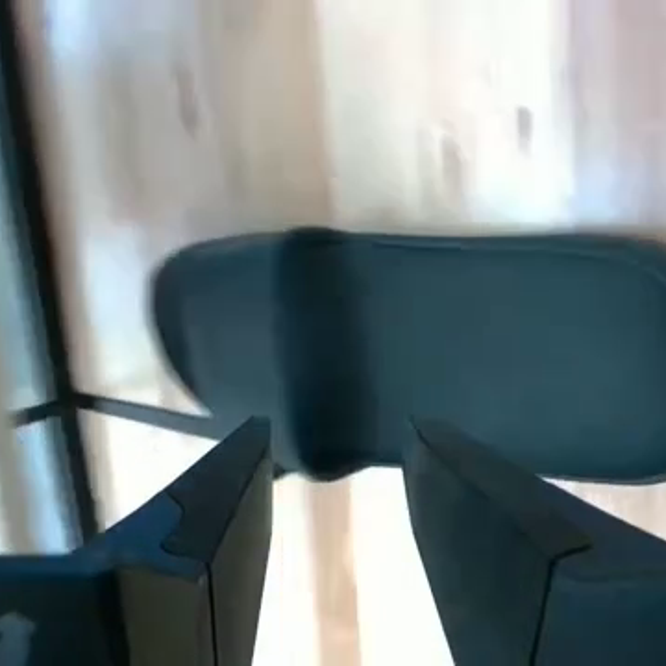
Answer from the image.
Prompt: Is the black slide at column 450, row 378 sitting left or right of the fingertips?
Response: right

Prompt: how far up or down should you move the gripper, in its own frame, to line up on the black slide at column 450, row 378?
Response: down: 30mm

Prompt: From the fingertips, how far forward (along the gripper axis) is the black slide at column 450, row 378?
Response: approximately 98mm

